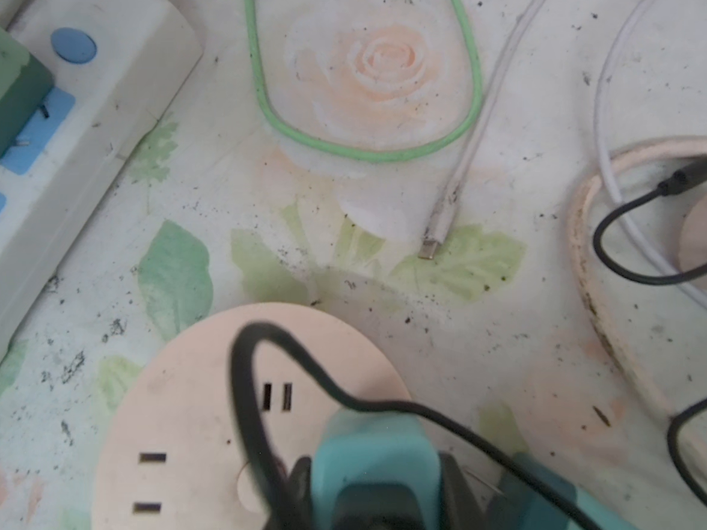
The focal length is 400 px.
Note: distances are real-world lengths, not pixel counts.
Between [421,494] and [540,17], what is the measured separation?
19.0 cm

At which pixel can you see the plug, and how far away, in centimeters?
(372, 460), 8.1 centimeters

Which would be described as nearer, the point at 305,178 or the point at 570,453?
the point at 570,453

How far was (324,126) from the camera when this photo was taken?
0.177 metres

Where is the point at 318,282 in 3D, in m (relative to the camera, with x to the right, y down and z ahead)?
(-0.014, 0.006, 0.164)

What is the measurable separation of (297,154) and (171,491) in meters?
0.122

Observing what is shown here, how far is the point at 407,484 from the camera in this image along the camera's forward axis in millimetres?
79

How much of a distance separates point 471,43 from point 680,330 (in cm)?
13.9

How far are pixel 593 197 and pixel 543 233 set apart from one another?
0.084 feet

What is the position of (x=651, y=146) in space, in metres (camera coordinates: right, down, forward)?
(0.120, -0.045, 0.154)

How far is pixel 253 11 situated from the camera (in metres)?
0.190

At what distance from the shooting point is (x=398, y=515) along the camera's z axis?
0.073 m

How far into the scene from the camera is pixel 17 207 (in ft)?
0.498

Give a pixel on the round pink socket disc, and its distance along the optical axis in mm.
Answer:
(173,428), 128 mm

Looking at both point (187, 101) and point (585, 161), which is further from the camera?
point (187, 101)

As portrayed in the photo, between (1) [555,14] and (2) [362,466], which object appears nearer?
(2) [362,466]

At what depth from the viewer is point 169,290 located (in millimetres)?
171

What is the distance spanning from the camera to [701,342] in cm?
14.4

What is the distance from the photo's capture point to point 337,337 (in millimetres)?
128
